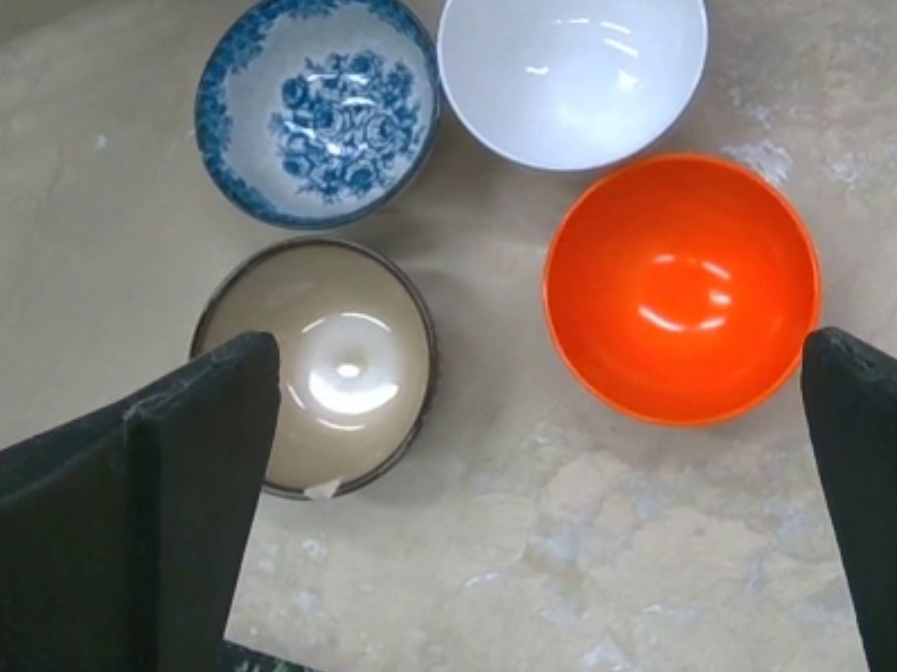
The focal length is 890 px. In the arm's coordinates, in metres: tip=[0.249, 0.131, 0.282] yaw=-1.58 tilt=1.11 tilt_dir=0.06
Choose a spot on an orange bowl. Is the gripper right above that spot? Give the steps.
Orange bowl: pixel (681, 273)
Going straight down, the gripper lands at: (627, 402)
Offset right in the picture ≈ 0.023 m
Offset up in the picture ≈ 0.058 m
Picture right, in the arm's axes = (cos(yaw), sin(yaw)) = (cos(-1.58), sin(-1.58)) = (-0.009, -1.000)
Picture up, in the arm's axes = (-sin(yaw), cos(yaw)) = (1.000, -0.009)
Move = offset right × picture right + offset up × picture up = 0.023 × (-0.009, -1.000) + 0.058 × (1.000, -0.009) = (0.058, -0.024) m
Target = tip + move = (0.249, 0.131) + (0.058, -0.024) = (0.307, 0.107) m
Length of the move = √(0.058² + (-0.024)²) = 0.063 m
Lined up (within 0.02 m)? 0.063 ≥ 0.02, so no
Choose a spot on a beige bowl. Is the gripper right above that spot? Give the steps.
Beige bowl: pixel (345, 319)
Going straight down, the gripper lands at: (627, 402)
Offset right in the picture ≈ -0.137 m
Offset up in the picture ≈ 0.043 m
Picture right, in the arm's axes = (cos(yaw), sin(yaw)) = (cos(-1.58), sin(-1.58)) = (-0.009, -1.000)
Picture up, in the arm's axes = (-sin(yaw), cos(yaw)) = (1.000, -0.009)
Move = offset right × picture right + offset up × picture up = -0.137 × (-0.009, -1.000) + 0.043 × (1.000, -0.009) = (0.044, 0.137) m
Target = tip + move = (0.249, 0.131) + (0.044, 0.137) = (0.293, 0.268) m
Length of the move = √(0.044² + 0.137²) = 0.144 m
Lined up (within 0.02 m)? 0.144 ≥ 0.02, so no
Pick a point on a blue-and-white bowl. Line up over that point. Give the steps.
Blue-and-white bowl: pixel (316, 104)
Going straight down, the gripper lands at: (627, 402)
Offset right in the picture ≈ -0.156 m
Offset up in the picture ≈ 0.153 m
Picture right, in the arm's axes = (cos(yaw), sin(yaw)) = (cos(-1.58), sin(-1.58)) = (-0.009, -1.000)
Picture up, in the arm's axes = (-sin(yaw), cos(yaw)) = (1.000, -0.009)
Move = offset right × picture right + offset up × picture up = -0.156 × (-0.009, -1.000) + 0.153 × (1.000, -0.009) = (0.154, 0.155) m
Target = tip + move = (0.249, 0.131) + (0.154, 0.155) = (0.403, 0.286) m
Length of the move = √(0.154² + 0.155²) = 0.218 m
Lined up already (within 0.02 m)? 0.218 ≥ 0.02, so no
